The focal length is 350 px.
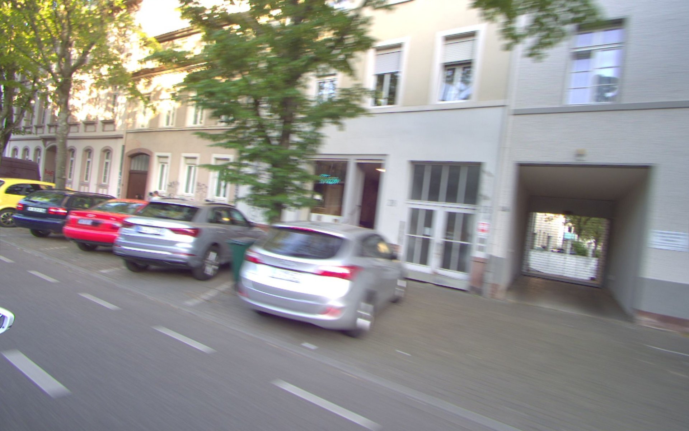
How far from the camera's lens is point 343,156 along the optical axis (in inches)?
471

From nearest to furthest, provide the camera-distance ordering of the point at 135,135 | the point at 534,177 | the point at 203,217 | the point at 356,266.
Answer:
1. the point at 356,266
2. the point at 203,217
3. the point at 534,177
4. the point at 135,135

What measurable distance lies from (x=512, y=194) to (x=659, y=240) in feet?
10.1

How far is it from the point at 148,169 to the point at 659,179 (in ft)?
64.6

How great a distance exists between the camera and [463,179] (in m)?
10.1

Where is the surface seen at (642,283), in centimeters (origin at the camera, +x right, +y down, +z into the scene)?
(650, 123, 776)

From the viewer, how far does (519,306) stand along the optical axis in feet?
28.0

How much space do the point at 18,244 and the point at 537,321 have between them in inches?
498

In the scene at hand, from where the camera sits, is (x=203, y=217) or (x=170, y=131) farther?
(x=170, y=131)

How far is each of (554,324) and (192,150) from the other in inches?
604

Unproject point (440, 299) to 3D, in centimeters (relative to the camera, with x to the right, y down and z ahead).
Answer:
(224, 169, 837)

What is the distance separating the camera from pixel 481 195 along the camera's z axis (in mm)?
9359

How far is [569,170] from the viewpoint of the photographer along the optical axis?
947 centimetres

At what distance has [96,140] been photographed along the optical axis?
20763 millimetres

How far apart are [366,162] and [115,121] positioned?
1614 centimetres

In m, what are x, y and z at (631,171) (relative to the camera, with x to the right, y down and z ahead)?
(7.09, -1.28, 8.79)

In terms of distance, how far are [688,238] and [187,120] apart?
17.8 meters

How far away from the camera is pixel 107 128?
20.2m

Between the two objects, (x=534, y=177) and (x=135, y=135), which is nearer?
(x=534, y=177)

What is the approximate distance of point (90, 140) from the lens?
69.5ft

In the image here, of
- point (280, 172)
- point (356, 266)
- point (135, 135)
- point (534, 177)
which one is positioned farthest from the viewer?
point (135, 135)

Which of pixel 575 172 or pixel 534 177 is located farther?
pixel 534 177

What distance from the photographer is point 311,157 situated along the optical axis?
21.9 feet
